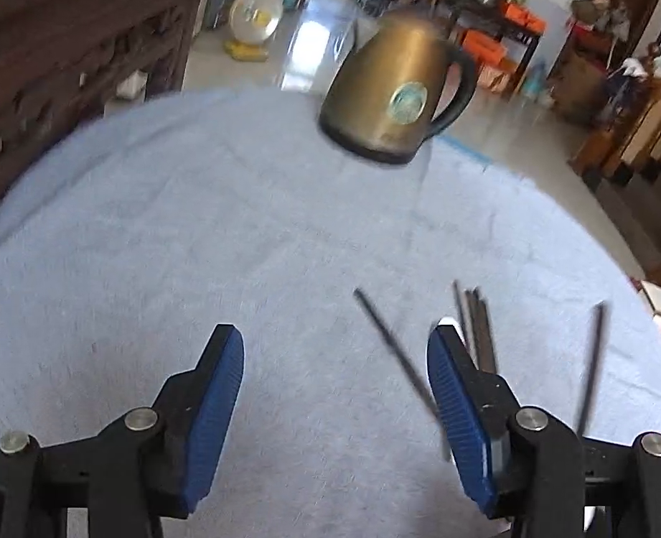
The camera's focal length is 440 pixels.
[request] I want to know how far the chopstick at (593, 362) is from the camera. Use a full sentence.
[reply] The range from the camera to the chopstick at (593, 362) is 45.1 cm.
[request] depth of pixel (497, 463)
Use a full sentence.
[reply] Pixel (497, 463) lies at roughly 7.2 cm from the camera.
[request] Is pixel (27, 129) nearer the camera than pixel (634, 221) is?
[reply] yes
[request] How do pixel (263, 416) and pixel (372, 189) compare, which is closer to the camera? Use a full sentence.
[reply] Of pixel (263, 416) and pixel (372, 189), the one in front from the camera's view is pixel (263, 416).
